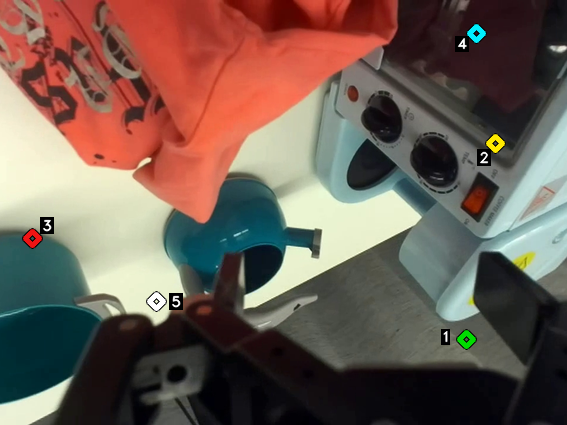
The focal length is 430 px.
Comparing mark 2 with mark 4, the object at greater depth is mark 4.
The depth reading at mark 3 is 13 inches.
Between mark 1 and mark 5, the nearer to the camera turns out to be mark 5.
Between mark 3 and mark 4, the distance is 15 inches.
